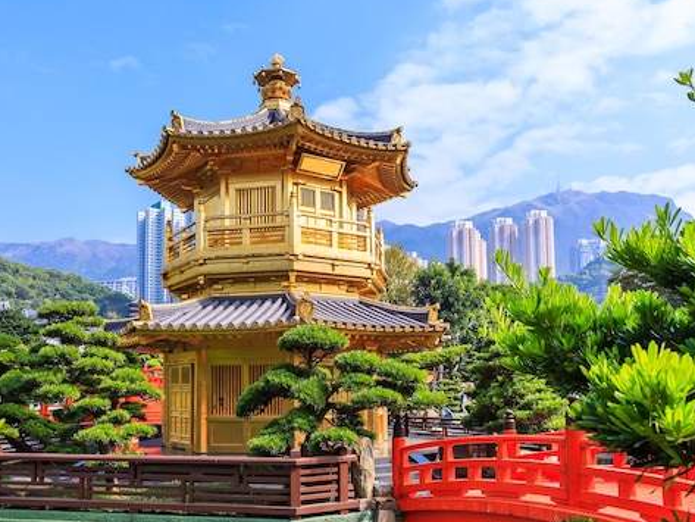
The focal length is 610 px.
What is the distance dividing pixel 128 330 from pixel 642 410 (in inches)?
406

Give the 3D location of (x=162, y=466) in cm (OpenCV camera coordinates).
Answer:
(-283, 314, 915)

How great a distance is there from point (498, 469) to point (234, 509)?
3802mm

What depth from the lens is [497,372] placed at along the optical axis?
1221 cm

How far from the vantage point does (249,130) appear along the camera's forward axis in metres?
12.1

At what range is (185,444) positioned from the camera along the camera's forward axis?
12.5m

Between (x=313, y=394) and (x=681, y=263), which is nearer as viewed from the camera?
(x=681, y=263)

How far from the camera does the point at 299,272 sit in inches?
483

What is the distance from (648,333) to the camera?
3.09m

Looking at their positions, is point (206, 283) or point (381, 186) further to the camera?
point (381, 186)

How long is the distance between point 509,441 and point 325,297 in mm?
5099

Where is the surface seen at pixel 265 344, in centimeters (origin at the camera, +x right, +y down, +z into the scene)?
(-162, 164, 1187)

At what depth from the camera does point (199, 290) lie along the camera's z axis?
13308 millimetres

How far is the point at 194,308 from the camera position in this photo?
39.9 ft

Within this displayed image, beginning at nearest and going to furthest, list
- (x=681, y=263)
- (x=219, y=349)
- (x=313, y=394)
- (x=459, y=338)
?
(x=681, y=263), (x=313, y=394), (x=219, y=349), (x=459, y=338)

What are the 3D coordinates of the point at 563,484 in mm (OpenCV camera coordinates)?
(2640, 2740, 7616)

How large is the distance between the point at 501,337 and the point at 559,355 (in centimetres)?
30

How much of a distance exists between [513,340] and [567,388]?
0.35 m

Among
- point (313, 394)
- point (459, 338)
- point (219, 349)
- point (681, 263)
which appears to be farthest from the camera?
point (459, 338)

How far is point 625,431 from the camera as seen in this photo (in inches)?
89.6

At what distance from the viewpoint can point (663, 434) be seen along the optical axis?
87.2 inches

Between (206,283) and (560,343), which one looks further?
(206,283)

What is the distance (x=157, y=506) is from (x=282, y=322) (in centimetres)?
354
